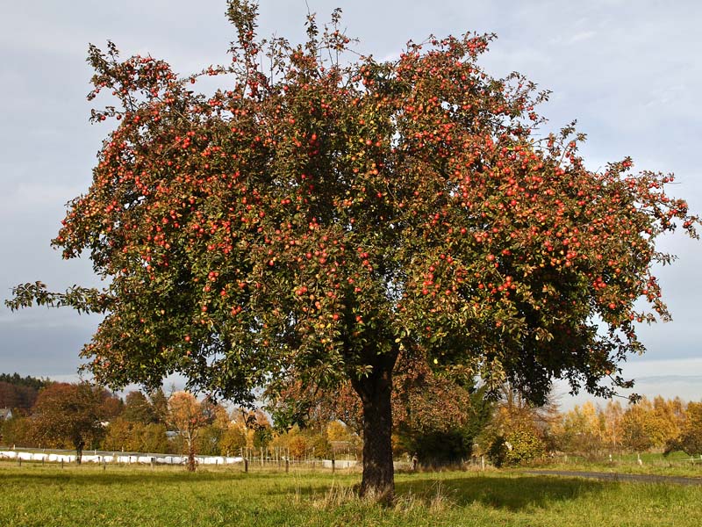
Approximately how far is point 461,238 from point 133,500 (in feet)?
46.8

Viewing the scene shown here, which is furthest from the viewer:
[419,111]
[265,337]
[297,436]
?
[297,436]

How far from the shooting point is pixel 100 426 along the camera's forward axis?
2153 inches

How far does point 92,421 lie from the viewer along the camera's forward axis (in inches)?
2087

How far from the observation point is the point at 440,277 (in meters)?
12.5

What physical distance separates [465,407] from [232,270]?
33.0 meters

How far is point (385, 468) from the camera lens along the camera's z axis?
16.6 m

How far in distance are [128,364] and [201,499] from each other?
292 inches

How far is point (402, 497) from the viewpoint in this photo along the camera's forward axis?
16.2 m

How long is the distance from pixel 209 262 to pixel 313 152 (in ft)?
11.6

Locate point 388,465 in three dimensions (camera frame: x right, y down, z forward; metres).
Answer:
(1.03, 5.57, 16.62)

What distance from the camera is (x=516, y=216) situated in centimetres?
1212

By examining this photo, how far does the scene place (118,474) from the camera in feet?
128

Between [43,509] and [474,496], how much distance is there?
13.9m

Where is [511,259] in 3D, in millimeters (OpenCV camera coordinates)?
(3368, -83, 12688)

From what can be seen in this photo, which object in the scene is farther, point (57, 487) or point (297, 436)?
point (297, 436)

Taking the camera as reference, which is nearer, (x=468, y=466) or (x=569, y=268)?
(x=569, y=268)

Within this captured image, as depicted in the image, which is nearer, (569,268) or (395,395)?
(569,268)

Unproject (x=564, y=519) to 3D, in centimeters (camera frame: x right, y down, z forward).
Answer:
(573, 686, 1619)

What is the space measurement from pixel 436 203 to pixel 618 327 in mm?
4948

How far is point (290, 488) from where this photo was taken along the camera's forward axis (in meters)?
26.0

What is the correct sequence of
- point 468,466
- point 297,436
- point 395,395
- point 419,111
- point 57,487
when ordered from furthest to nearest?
1. point 297,436
2. point 468,466
3. point 395,395
4. point 57,487
5. point 419,111

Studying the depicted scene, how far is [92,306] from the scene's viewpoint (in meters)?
13.8
